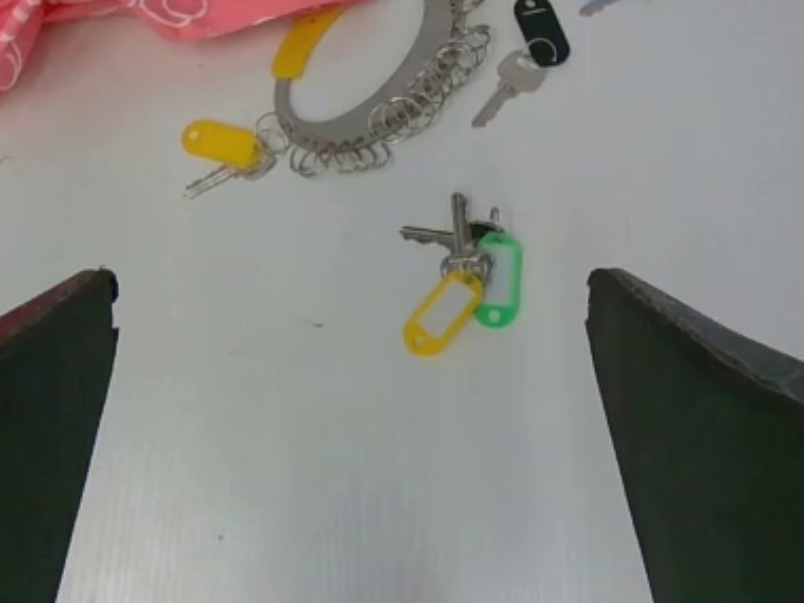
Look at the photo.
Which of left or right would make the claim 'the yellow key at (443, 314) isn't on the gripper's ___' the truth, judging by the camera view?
Left
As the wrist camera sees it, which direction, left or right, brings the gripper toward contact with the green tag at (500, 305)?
Right
